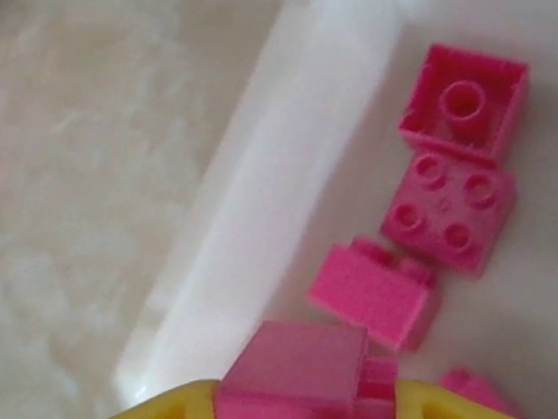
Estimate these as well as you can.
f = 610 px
Question: Sliding the pink lego @ column 450, row 207 straight sideways out of the frame, which way is the shorter trip, left or right?
Answer: right

Question: Would cropping away the left half of this picture keep the pink lego @ column 450, row 207 in view?
Answer: yes

